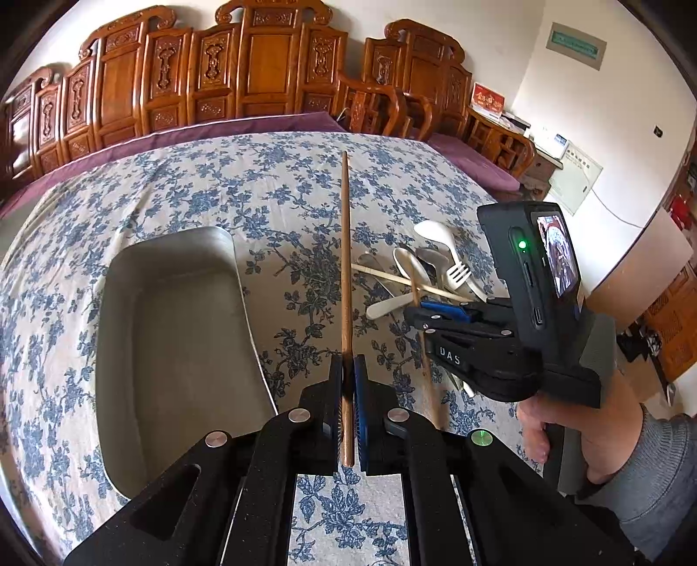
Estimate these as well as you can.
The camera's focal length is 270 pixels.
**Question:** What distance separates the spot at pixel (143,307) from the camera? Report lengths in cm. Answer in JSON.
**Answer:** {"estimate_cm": 20.4}

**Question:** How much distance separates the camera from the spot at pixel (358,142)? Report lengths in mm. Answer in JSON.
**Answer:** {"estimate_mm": 557}

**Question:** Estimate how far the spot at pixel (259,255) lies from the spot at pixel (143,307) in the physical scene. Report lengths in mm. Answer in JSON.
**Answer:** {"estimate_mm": 137}

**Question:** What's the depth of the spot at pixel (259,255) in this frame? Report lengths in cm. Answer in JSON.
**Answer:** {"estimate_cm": 27.4}

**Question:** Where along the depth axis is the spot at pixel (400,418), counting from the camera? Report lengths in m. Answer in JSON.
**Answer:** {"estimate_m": 0.077}

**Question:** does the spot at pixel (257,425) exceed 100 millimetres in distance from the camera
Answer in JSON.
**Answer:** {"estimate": true}

